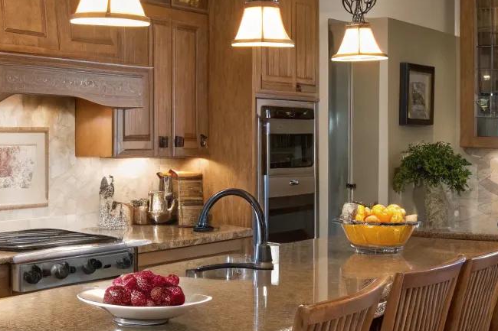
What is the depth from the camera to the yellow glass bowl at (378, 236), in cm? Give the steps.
Edges: (342, 227), (415, 225)
Actual size across the view ≈ 31.7 cm
Apparent size = √((415 - 342)² + (227 - 225)²) = 73 px
Focal length ≈ 930 px
Depth = focal length · actual size / apparent size = 930 · 31.7 / 73 = 403.8 cm
